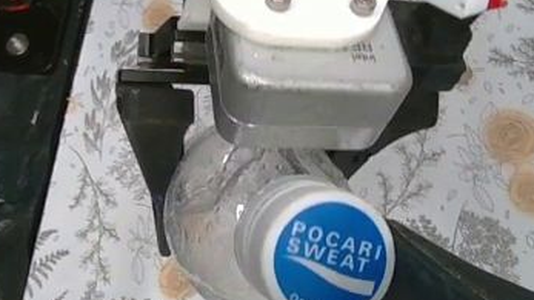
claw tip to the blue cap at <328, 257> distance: 3.7cm
